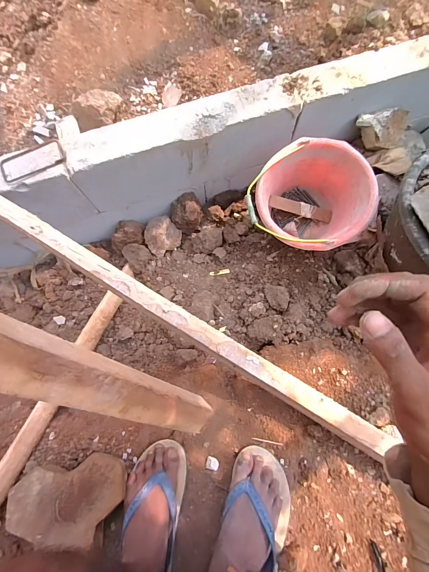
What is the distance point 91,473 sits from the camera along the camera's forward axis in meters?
0.52

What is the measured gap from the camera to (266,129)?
76.9 centimetres

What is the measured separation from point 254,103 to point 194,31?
88.5 cm

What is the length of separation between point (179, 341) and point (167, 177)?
0.47m

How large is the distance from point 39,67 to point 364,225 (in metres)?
1.50

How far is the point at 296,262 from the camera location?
894mm

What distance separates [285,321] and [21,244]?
85.2 cm

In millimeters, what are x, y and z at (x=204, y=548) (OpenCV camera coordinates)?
(-18, 475, 510)

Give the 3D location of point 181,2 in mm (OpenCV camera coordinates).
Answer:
(-146, -1264, 1256)

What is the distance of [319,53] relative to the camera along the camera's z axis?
129.1cm

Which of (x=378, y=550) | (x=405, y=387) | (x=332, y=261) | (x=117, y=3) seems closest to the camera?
(x=405, y=387)

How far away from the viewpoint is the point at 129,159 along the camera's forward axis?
27.87 inches

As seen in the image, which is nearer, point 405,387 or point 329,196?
point 405,387

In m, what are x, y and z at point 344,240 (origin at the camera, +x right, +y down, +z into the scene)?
(0.331, -0.116, 0.718)

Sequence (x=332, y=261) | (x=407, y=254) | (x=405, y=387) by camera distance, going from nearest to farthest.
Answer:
(x=405, y=387) → (x=407, y=254) → (x=332, y=261)

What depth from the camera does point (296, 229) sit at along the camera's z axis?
90.4 cm

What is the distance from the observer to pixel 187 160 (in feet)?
2.54

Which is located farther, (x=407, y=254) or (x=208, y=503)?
(x=407, y=254)

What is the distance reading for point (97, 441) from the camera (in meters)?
0.59

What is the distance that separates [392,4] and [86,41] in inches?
58.69

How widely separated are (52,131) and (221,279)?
3.451ft

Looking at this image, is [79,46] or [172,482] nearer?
[172,482]

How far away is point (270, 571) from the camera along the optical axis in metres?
0.47
